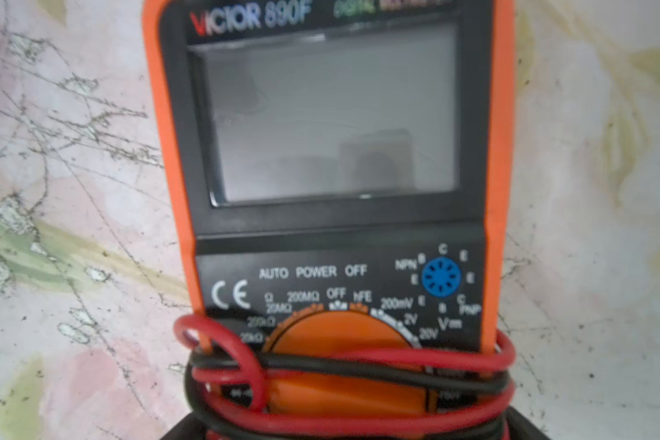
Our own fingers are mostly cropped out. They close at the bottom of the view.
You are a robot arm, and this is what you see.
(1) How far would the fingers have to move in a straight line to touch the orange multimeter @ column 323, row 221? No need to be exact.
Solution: 0.06 m.
